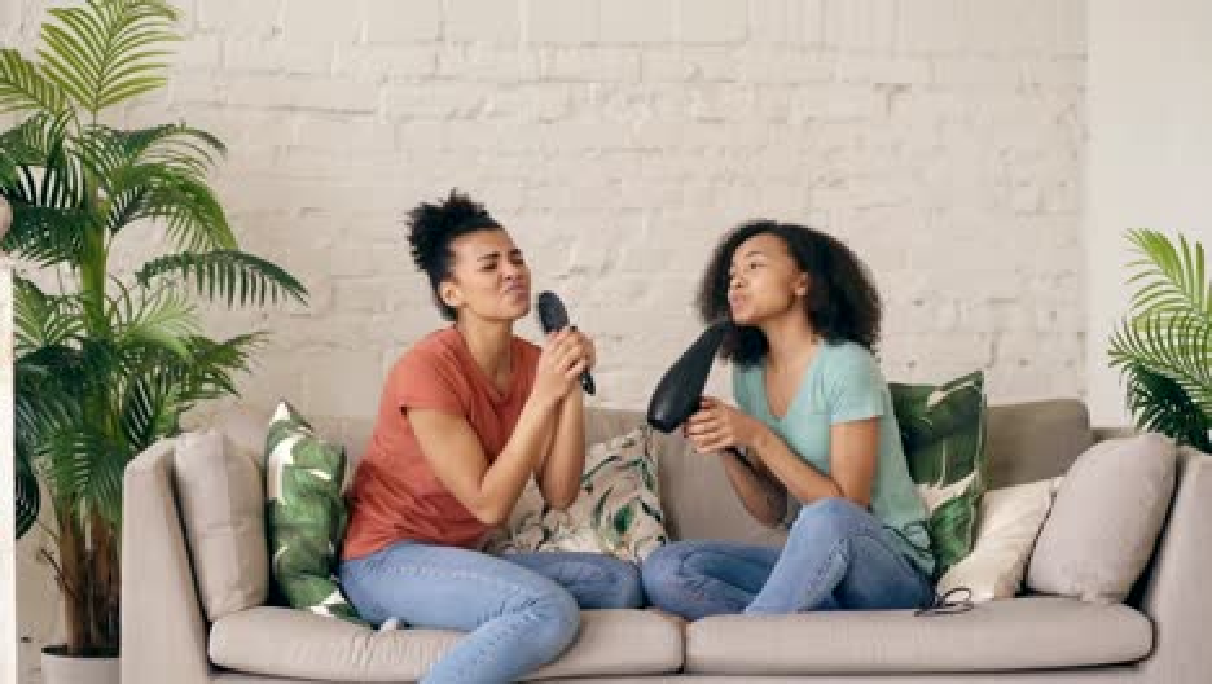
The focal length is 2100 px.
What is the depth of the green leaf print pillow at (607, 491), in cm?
424.6
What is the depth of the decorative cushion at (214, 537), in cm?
385.4
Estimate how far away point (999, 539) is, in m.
4.06
